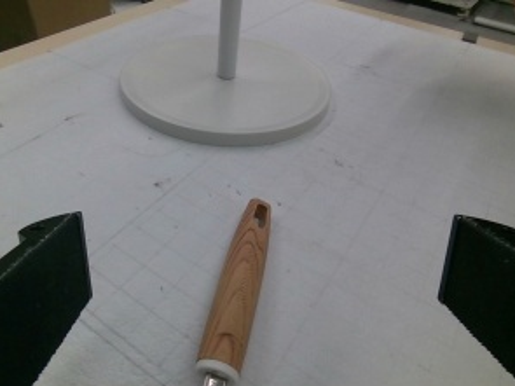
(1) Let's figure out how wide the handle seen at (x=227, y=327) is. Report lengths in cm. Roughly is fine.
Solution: 2 centimeters
